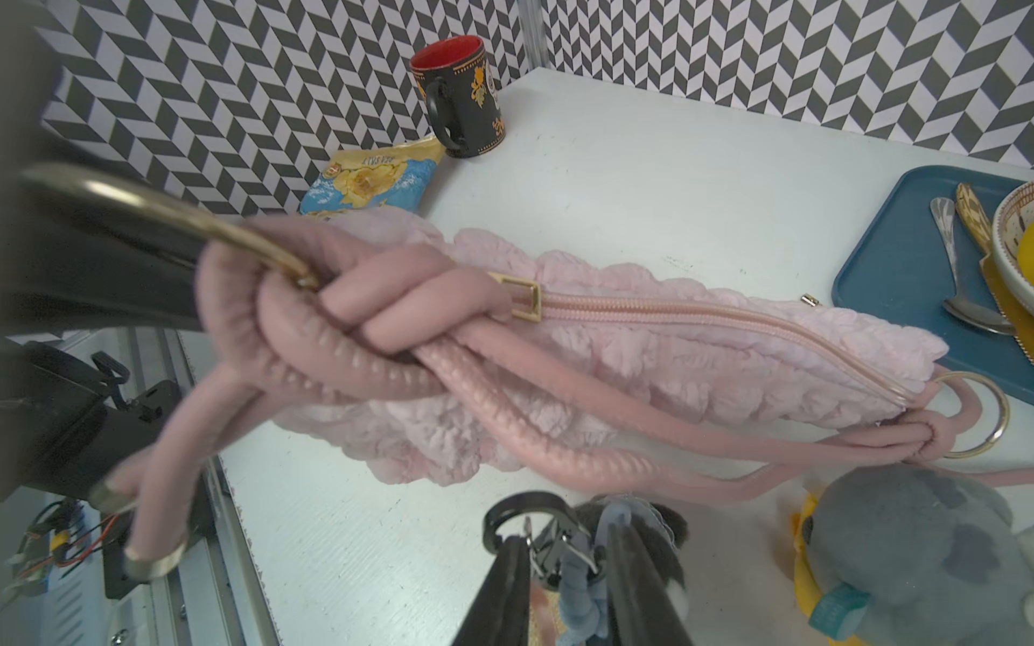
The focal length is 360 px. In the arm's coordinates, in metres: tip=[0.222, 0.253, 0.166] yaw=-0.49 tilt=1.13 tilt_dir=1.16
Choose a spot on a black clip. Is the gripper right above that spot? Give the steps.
Black clip: at (551, 543)
Going straight down, the gripper lands at: (582, 594)
Gap right in the image ≈ 0.000 m
Gap up in the image ≈ -0.001 m
Image right, in the arm's axes = (cos(yaw), sin(yaw)) = (cos(-0.49), sin(-0.49)) = (0.882, -0.471)
Image up, in the arm's axes = (-sin(yaw), cos(yaw)) = (0.471, 0.882)
Move = gap right · image right + gap up · image up = 0.000 · (0.882, -0.471) + (-0.001) · (0.471, 0.882) = (0.000, -0.001) m
Target = tip + move = (0.222, 0.253) + (0.000, -0.001) = (0.222, 0.252) m
Length of the move = √(0.000² + (-0.001)²) = 0.001 m
Lined up (within 0.02 m)? 0.001 < 0.02, so yes
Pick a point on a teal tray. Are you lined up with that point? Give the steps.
Teal tray: at (895, 283)
Going straight down, the gripper lands at: (582, 594)
Gap right in the image ≈ 0.270 m
Gap up in the image ≈ 0.196 m
Image right, in the arm's axes = (cos(yaw), sin(yaw)) = (cos(-0.49), sin(-0.49)) = (0.882, -0.471)
Image up, in the arm's axes = (-sin(yaw), cos(yaw)) = (0.471, 0.882)
Move = gap right · image right + gap up · image up = 0.270 · (0.882, -0.471) + 0.196 · (0.471, 0.882) = (0.330, 0.046) m
Target = tip + move = (0.222, 0.253) + (0.330, 0.046) = (0.552, 0.299) m
Length of the move = √(0.330² + 0.046²) = 0.333 m
Lined up (within 0.02 m)? 0.333 ≥ 0.02, so no
